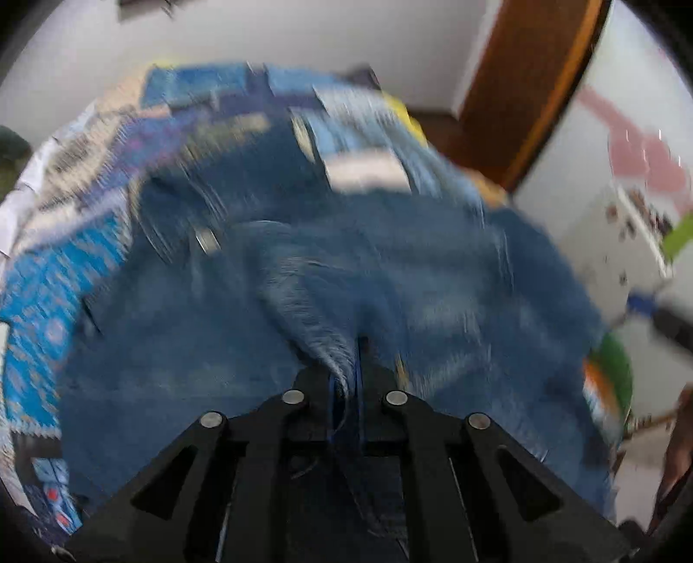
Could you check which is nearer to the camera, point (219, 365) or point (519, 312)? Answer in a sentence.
Point (219, 365) is closest.
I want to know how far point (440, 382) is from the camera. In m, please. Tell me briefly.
Maybe 0.162 m.
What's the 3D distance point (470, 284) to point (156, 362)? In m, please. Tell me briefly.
Roughly 0.258 m in a straight line.
